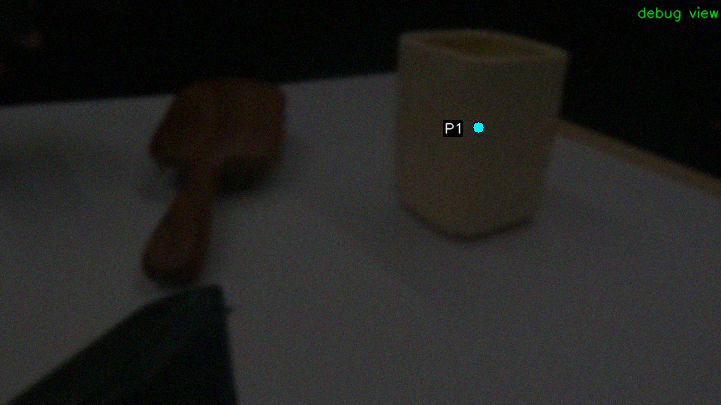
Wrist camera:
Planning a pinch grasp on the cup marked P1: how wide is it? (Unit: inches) 3.8
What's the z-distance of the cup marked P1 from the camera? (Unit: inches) 11.6
